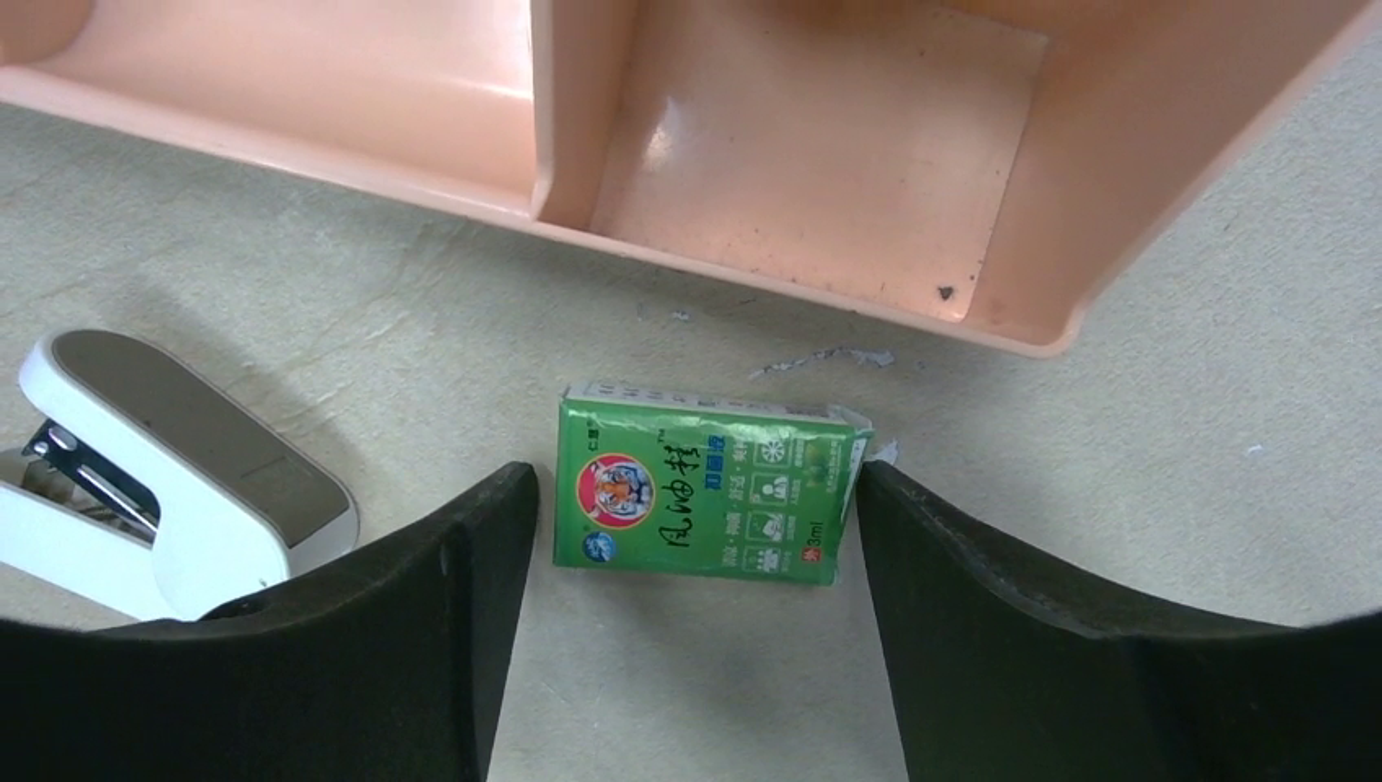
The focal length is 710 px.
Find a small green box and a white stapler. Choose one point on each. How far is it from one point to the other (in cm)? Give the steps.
Small green box: at (701, 484), depth: about 13.4 cm
White stapler: at (180, 481), depth: about 12.5 cm
Difference across the image: about 9.3 cm
Depth difference = 13.4 - 12.5 = 0.9 cm
Total distance = sqrt(difference across the image^2 + depth difference^2) = sqrt(9.3^2 + 0.9^2) = 9.3 cm
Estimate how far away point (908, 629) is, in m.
0.113
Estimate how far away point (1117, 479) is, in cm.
15.4
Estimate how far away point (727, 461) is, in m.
0.133
